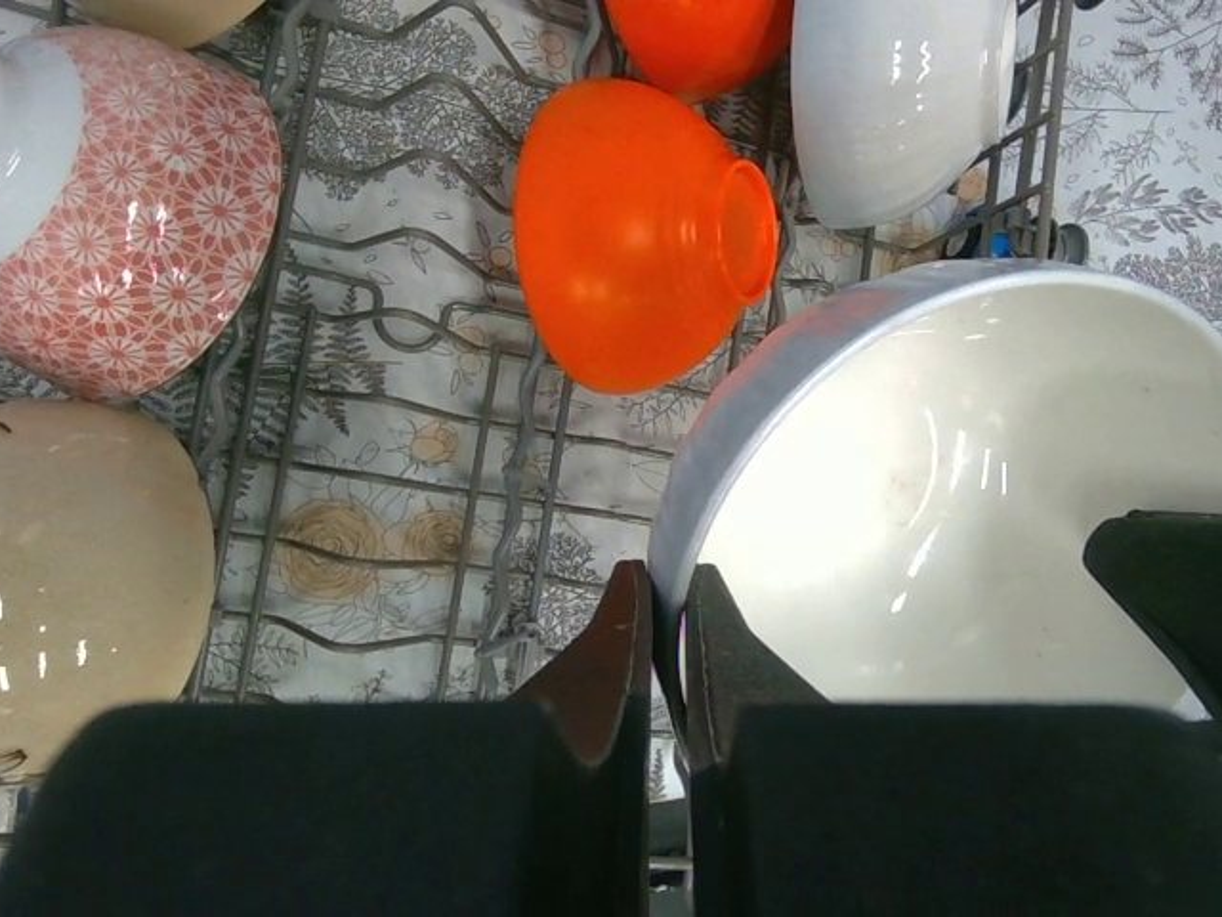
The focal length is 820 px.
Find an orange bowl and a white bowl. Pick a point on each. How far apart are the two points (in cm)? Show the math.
Orange bowl: at (644, 211), depth: about 25.6 cm
White bowl: at (993, 402), depth: about 17.7 cm
Difference across the image: about 10.4 cm
Depth difference = 25.6 - 17.7 = 7.9 cm
Total distance = sqrt(difference across the image^2 + depth difference^2) = sqrt(10.4^2 + 7.9^2) = 13.1 cm
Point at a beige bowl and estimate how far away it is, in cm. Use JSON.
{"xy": [42, 507], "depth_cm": 21.1}
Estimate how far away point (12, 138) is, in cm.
20.7
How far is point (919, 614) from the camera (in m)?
0.193
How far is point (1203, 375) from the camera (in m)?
0.153
